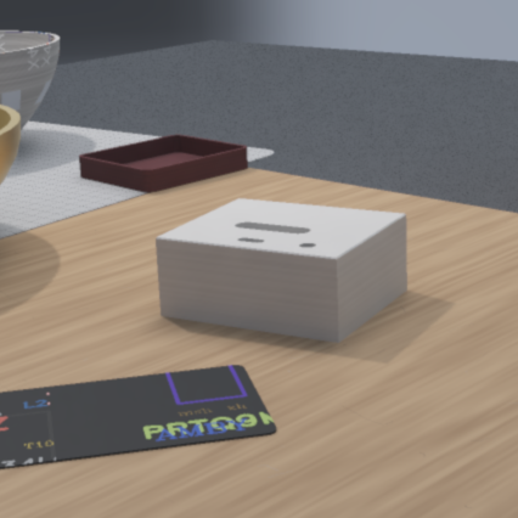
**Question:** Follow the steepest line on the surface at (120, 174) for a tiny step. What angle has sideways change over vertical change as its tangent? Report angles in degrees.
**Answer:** 0

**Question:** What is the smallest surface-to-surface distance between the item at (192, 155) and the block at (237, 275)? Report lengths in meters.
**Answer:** 0.148

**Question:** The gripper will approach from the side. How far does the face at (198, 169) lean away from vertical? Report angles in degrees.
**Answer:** 0

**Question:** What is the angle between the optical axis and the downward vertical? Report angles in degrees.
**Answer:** 73

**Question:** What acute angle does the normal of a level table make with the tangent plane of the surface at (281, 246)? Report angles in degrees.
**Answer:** 88

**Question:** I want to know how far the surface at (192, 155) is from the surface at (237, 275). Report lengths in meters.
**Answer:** 0.294

